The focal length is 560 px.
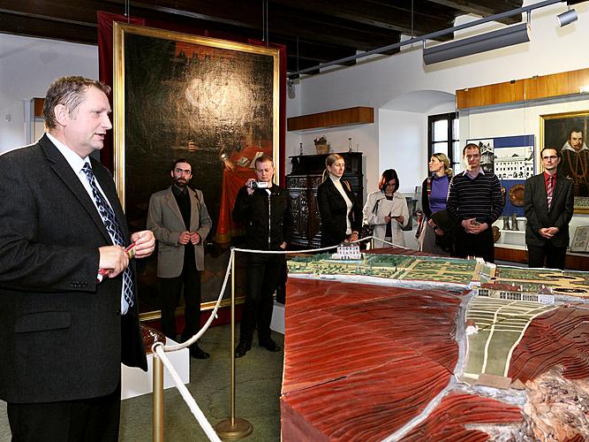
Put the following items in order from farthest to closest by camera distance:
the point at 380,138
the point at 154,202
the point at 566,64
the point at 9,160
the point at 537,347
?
1. the point at 380,138
2. the point at 566,64
3. the point at 154,202
4. the point at 9,160
5. the point at 537,347

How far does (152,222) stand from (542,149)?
4.26 m

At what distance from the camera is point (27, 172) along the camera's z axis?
192cm

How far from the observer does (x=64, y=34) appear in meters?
9.11

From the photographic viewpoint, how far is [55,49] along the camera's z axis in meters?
9.75

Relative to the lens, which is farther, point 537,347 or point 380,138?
point 380,138

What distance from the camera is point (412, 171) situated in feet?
33.3

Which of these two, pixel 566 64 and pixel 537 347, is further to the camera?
pixel 566 64

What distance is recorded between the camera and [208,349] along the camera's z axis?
5.67m

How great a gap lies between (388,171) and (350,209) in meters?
1.01

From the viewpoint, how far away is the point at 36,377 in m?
1.92

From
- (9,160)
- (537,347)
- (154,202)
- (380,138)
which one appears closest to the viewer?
(537,347)

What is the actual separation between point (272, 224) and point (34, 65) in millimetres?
6366

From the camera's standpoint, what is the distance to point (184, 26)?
6.09m

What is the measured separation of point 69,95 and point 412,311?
1.51 metres

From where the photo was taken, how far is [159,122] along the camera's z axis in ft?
19.4

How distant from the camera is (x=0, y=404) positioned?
4190mm

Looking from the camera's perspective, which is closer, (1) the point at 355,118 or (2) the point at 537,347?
(2) the point at 537,347

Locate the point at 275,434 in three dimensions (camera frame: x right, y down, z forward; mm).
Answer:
(-118, 1373, 3631)

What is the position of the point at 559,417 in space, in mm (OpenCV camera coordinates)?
(603, 447, 1253)

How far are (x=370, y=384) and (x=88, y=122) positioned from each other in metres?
1.37

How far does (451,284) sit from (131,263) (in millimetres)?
1497

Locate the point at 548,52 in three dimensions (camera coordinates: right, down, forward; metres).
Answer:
(3.09, -2.05, 6.70)
